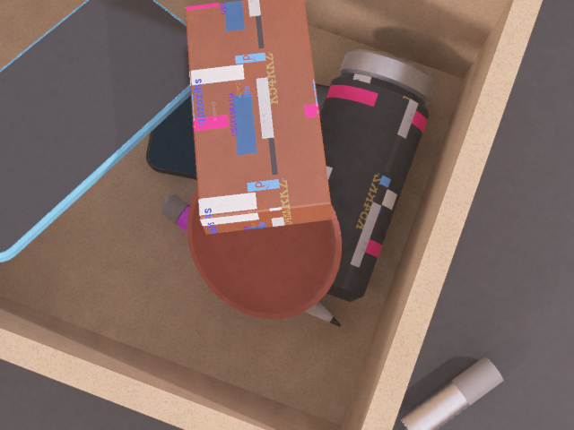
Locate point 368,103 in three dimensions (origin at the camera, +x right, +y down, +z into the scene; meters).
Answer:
(0.046, -0.063, 0.522)

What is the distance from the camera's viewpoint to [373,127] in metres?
0.52

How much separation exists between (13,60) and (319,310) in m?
0.23

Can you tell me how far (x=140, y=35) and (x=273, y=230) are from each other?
0.422 feet

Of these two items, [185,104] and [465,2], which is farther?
[185,104]

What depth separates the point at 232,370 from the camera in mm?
575

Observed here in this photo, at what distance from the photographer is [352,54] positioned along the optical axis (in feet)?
1.77

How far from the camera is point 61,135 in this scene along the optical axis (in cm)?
45.2

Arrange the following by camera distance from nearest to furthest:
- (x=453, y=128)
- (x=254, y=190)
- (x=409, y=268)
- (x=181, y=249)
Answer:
1. (x=254, y=190)
2. (x=409, y=268)
3. (x=453, y=128)
4. (x=181, y=249)

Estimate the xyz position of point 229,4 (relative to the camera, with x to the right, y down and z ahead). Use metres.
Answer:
(-0.029, -0.107, 0.465)

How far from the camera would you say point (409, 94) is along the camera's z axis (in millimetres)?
528

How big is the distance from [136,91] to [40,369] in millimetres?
147

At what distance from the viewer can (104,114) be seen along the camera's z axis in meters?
0.46

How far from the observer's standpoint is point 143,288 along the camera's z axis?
22.97 inches

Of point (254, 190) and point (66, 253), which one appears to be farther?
point (66, 253)

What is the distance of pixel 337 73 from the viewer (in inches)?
23.53

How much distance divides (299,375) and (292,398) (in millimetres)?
14

